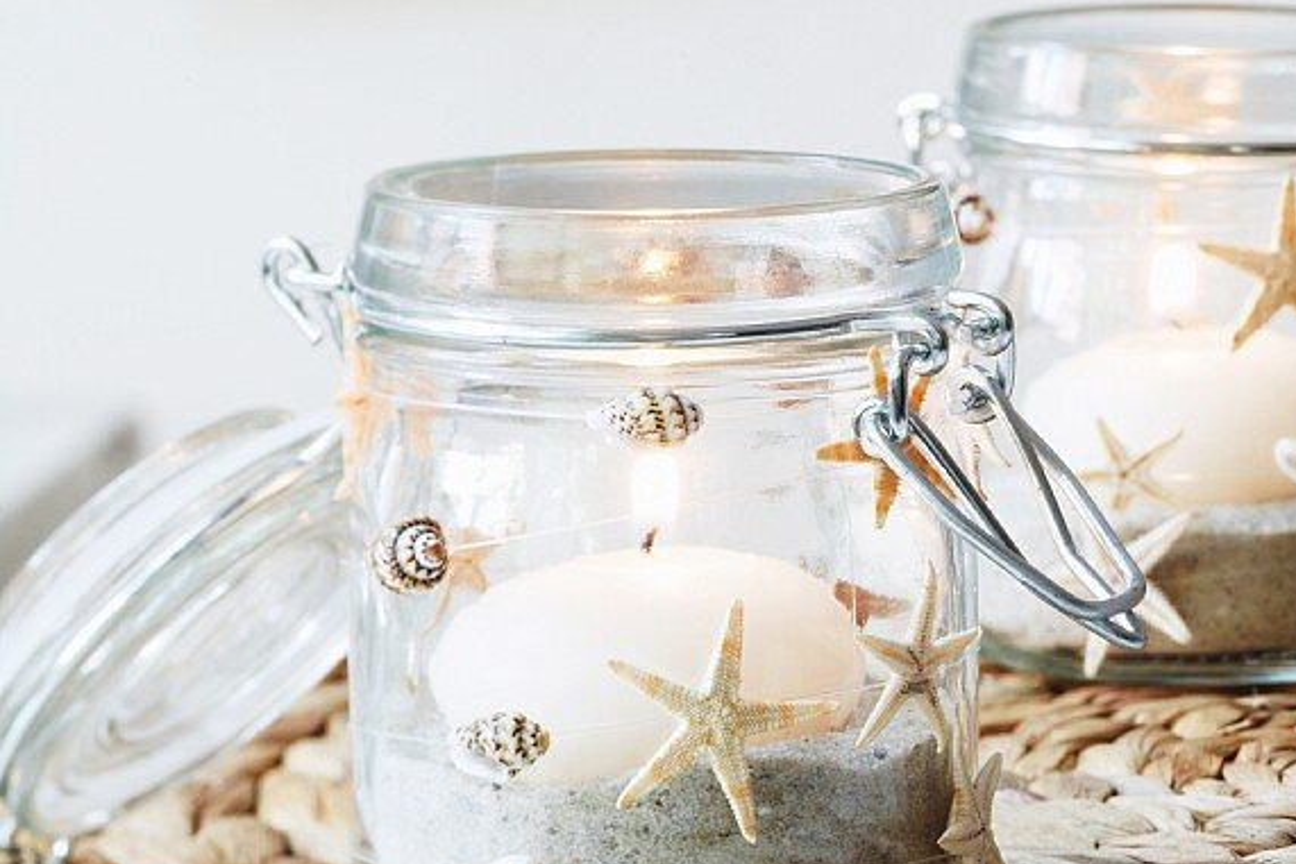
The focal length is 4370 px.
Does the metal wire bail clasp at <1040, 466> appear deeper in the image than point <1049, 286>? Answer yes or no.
no
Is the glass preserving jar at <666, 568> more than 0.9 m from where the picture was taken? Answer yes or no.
no
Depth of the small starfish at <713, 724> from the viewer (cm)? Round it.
59 cm or so.
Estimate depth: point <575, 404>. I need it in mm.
Close to 608 mm.
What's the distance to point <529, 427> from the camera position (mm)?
Point <529, 427> sits about 611 mm away.
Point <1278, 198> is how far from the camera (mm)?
Close to 770 mm.
